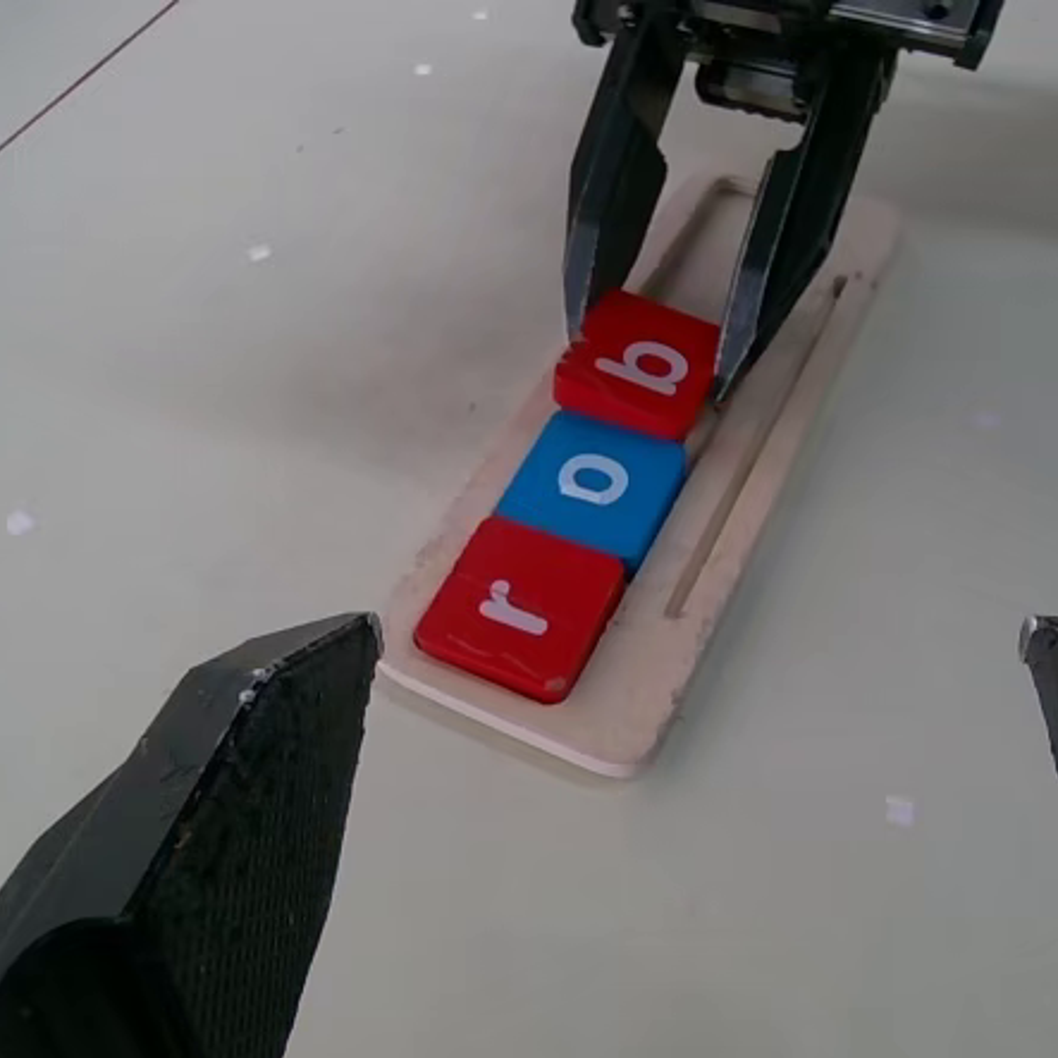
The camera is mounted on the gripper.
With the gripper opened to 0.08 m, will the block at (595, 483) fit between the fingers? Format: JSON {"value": true}
